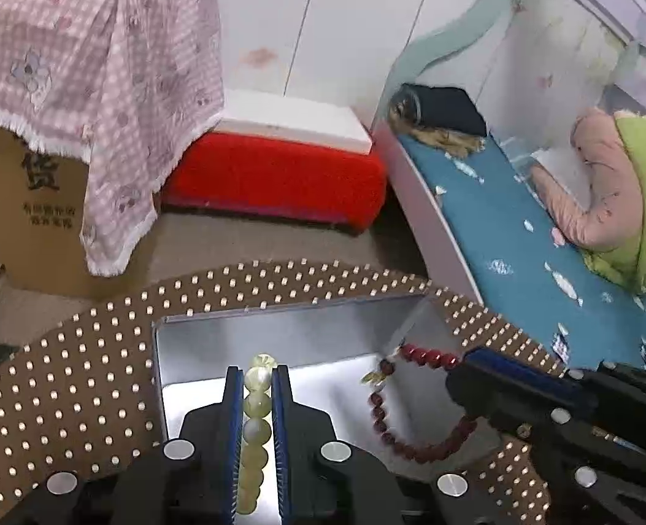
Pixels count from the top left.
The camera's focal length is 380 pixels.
**Who's farther from the camera here, the spot at pixel column 553, row 104 or the spot at pixel column 173, row 311?**
The spot at pixel column 553, row 104

**What's the z-distance of the spot at pixel column 10, row 182 from the camera? [centimeters]**
Around 64.4 cm

**Need depth of the spot at pixel column 540, row 419 from the camera. [centimeters]**
Around 10.7 cm

**Find the distance between the spot at pixel column 283, row 176 and the camera. [centimeters]**
Around 122.3 cm

**Measure the straight-line distance from the spot at pixel column 134, row 86 to the spot at pixel column 10, row 182. [centimeters]**
Around 40.4 cm

**Tell me if the spot at pixel column 156, row 185 is farther away than the spot at pixel column 134, row 86. Reply YES or NO.**
YES

**If you stretched a string from the spot at pixel column 173, row 311 straight to the spot at pixel column 540, row 419, how long would it be? [centimeters]**
Around 20.7 cm

**The spot at pixel column 283, row 176 from the spot at pixel column 553, row 104, distance? [centimeters]**
Around 135.5 cm

